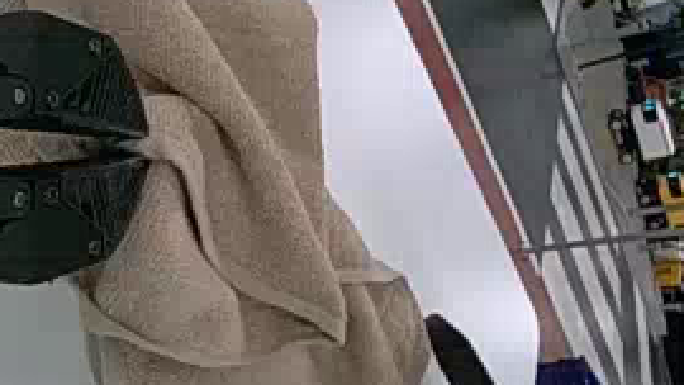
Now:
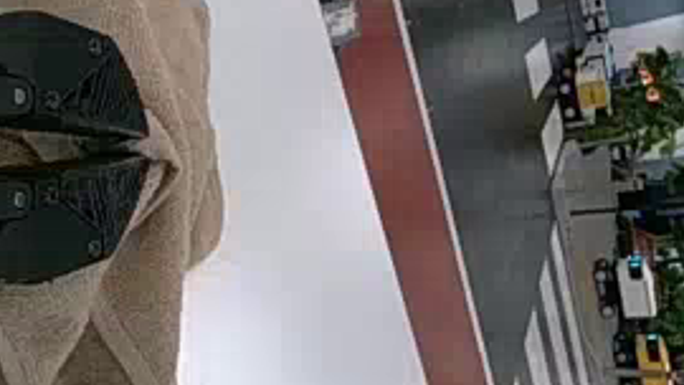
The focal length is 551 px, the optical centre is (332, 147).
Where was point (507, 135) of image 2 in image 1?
[505, 2]
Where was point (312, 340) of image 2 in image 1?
[351, 91]
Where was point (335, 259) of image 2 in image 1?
[357, 24]
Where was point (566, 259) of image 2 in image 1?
[580, 114]
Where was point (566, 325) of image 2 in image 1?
[588, 175]
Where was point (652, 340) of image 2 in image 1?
[673, 178]
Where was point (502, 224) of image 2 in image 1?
[512, 85]
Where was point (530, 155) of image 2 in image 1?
[531, 18]
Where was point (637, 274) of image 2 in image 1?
[651, 117]
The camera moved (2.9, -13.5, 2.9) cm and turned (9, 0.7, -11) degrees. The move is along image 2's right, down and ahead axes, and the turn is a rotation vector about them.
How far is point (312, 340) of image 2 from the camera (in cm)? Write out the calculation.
Match in image 1: (351, 91)
Lens distortion: small
With the camera's turn undone = (351, 91) rotated by (-9, -0.7, 11) degrees = (346, 181)
Disparity in y = 181 - 340 = -159 px
Pixels from centre = 181 - 147 = 34 px
Depth = (focal length · move down - pixels from centre · move ahead) / disparity = (551 · (-13.5) - 34 · 2.9) / (-159) = (-7438.5 - 98.6) / (-159) = -7537.1 / (-159) = 47.4 cm
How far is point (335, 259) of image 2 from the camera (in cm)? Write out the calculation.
Match in image 1: (357, 24)
Lens distortion: small
With the camera's turn undone = (357, 24) rotated by (-9, -0.7, 11) degrees = (364, 118)
Disparity in y = 118 - 259 = -141 px
Pixels from centre = 118 - 147 = -29 px
Depth = (focal length · move down - pixels from centre · move ahead) / disparity = (551 · (-13.5) - (-29) · 2.9) / (-141) = (-7438.5 - (-84.1)) / (-141) = -7354.4 / (-141) = 52.2 cm
